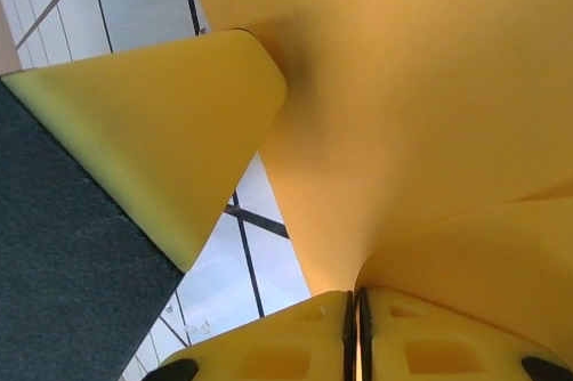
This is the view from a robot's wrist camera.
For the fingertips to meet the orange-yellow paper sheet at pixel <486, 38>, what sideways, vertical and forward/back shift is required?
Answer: Right by 1.7 cm, then up by 5.8 cm, then back by 0.6 cm.
